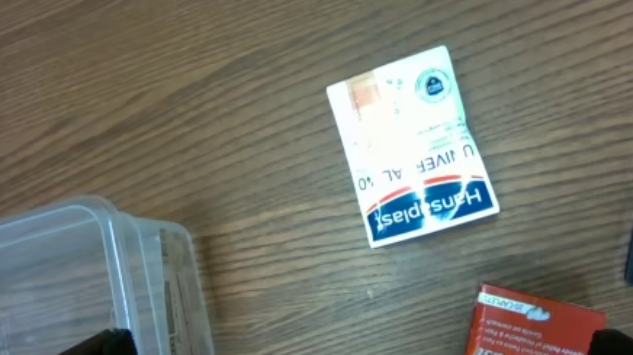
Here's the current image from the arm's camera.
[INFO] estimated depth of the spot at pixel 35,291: 38 cm
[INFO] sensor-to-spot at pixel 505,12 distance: 31 cm
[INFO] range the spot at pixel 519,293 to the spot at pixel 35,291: 36 cm
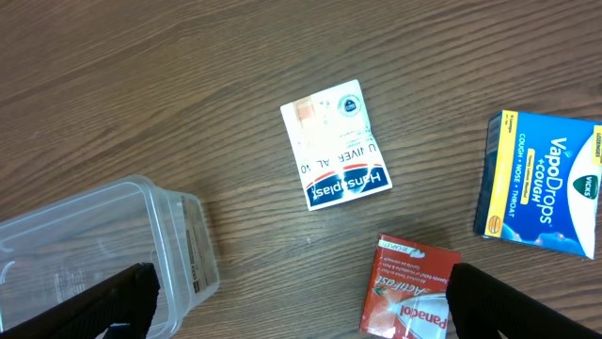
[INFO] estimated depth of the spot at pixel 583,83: 28 cm
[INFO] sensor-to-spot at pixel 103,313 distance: 7 cm
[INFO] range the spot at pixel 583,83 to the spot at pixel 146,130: 46 cm
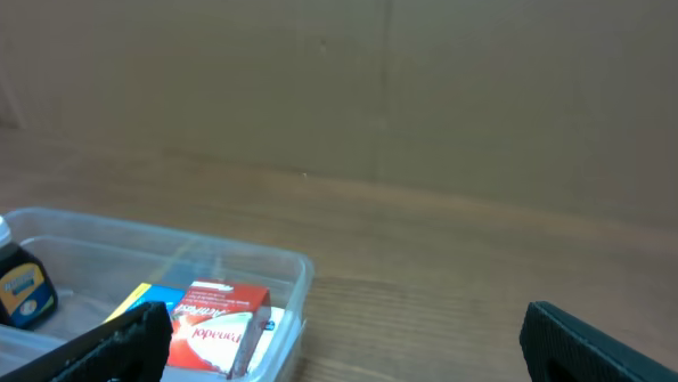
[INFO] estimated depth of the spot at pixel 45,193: 60 cm
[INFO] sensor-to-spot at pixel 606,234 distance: 54 cm
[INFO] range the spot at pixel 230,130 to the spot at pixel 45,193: 32 cm
